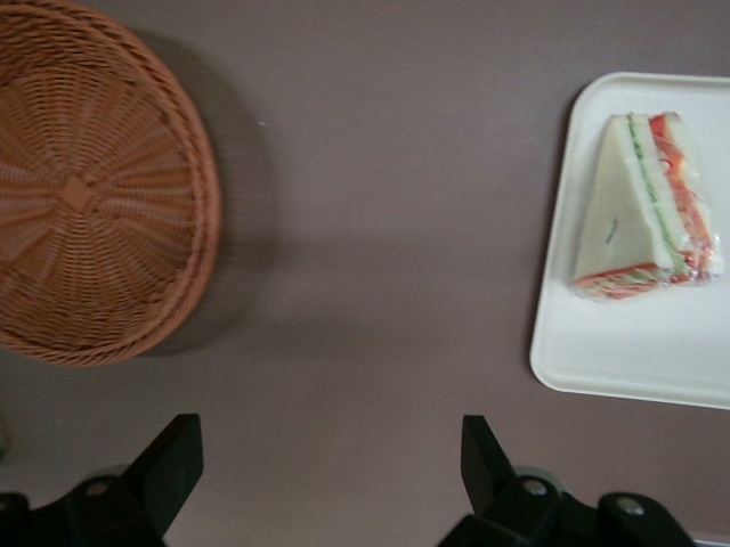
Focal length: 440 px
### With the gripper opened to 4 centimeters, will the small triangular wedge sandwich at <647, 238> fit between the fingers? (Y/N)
N

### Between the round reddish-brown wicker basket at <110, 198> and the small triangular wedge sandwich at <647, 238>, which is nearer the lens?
the small triangular wedge sandwich

